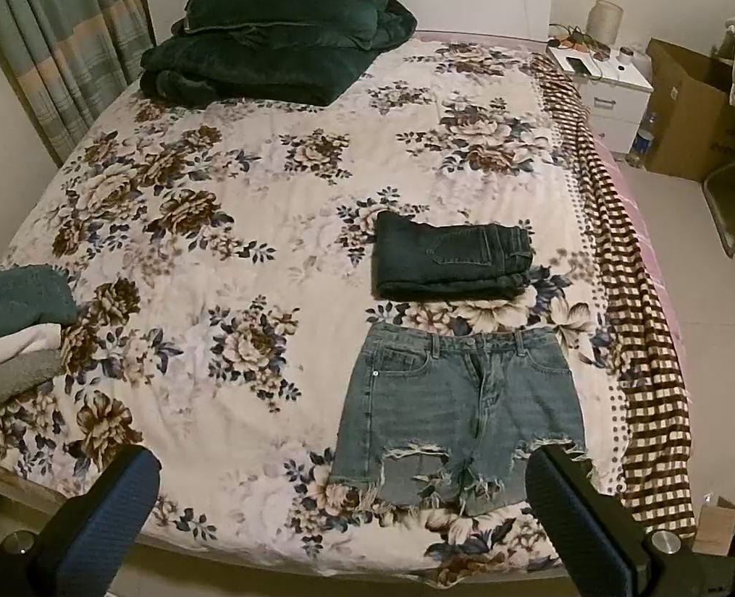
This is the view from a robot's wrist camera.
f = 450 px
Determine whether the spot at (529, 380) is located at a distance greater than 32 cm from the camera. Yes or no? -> yes
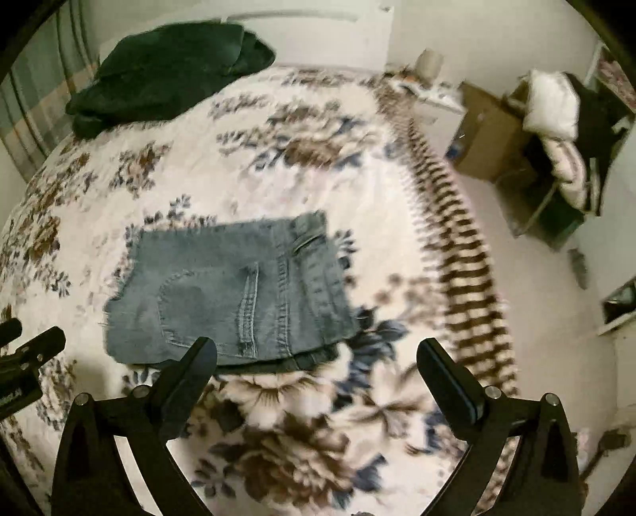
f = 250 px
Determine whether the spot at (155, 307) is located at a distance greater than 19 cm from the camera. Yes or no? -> yes
